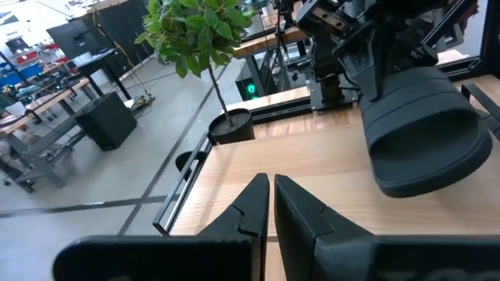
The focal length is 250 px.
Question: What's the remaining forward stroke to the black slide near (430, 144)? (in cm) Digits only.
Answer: 11.4

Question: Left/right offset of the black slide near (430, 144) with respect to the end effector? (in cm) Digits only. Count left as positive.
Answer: -14.9

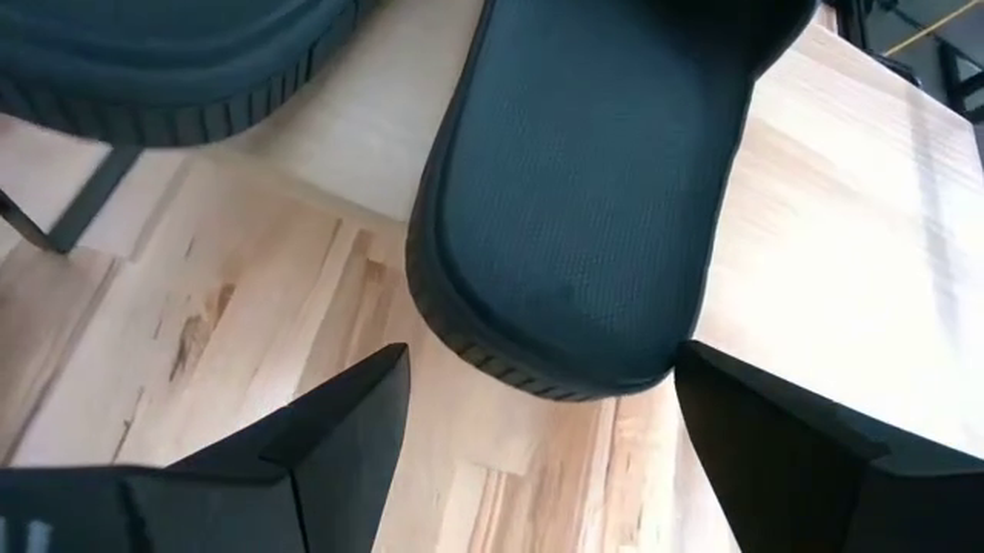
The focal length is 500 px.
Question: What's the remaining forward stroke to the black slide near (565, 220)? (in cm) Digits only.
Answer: 1.4

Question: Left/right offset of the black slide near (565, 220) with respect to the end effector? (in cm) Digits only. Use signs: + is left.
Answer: -0.4

